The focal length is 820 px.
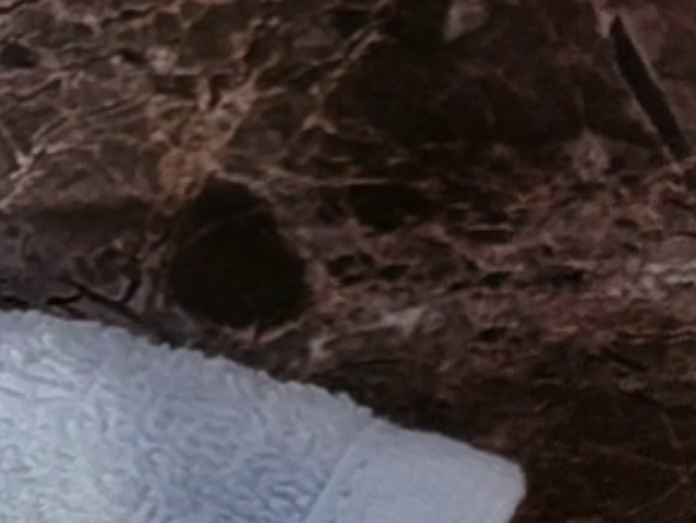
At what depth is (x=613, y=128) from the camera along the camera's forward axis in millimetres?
84

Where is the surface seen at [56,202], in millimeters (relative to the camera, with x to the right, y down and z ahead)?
(-34, -7, 92)

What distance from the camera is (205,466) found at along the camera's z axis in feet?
0.260

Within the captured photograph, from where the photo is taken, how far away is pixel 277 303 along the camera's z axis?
3.64 inches

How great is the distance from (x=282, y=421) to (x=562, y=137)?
0.135 feet

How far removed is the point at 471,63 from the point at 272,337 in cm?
3.8

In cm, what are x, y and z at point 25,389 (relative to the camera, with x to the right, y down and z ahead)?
(-3.3, 1.4, 8.1)

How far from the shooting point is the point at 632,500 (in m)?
0.096

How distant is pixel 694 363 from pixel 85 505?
70mm

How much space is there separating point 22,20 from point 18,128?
1.3cm

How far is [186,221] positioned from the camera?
91mm

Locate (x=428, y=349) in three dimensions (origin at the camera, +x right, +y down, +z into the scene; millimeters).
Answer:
(9, 10, 92)

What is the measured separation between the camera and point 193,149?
0.290 ft

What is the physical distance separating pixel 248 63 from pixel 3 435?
0.048 m

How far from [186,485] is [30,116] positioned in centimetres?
4.5

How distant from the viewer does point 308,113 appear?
3.40 inches

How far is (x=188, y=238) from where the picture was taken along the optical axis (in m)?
0.091

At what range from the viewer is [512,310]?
90 millimetres
